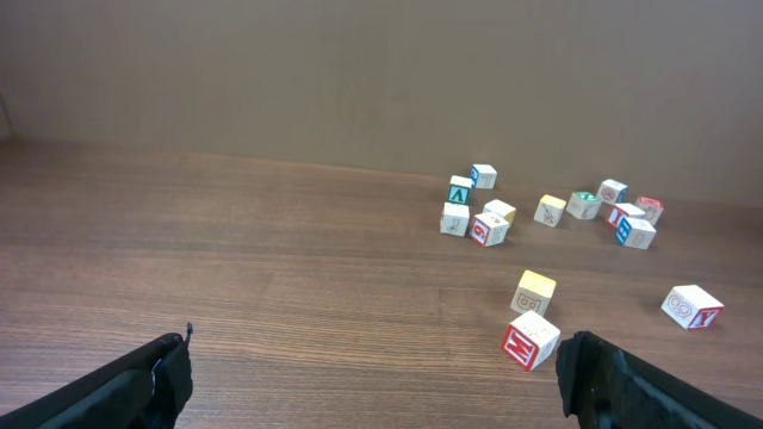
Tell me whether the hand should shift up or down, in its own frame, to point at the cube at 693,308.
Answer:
down
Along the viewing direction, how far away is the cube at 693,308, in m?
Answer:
0.365
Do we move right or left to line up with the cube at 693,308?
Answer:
right
